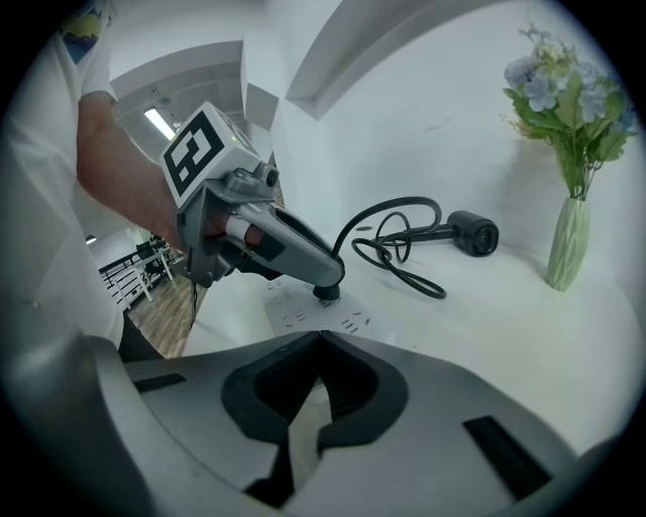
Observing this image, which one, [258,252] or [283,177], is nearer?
[258,252]

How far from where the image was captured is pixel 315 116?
2.275 feet

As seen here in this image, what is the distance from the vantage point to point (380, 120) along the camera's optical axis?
0.411 m

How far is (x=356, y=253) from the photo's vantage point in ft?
1.143

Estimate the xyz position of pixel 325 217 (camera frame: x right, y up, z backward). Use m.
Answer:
(0.011, 0.227, -0.886)

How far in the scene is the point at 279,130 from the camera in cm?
77.0

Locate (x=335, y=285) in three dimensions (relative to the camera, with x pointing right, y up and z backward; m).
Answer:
(0.011, -0.027, -0.138)

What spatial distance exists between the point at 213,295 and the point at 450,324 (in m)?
0.413

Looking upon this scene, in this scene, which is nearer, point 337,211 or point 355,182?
point 355,182

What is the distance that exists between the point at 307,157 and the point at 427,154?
622 mm

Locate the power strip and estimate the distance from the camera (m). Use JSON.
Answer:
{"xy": [302, 315], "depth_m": 0.154}

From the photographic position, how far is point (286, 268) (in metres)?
0.121

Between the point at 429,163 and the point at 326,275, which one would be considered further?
the point at 429,163

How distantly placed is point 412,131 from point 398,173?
13.8cm

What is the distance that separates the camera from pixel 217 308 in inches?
9.52

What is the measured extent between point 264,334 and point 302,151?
34.29 inches

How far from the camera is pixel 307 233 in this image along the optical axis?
158 mm

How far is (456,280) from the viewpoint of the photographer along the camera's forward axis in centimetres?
18.5
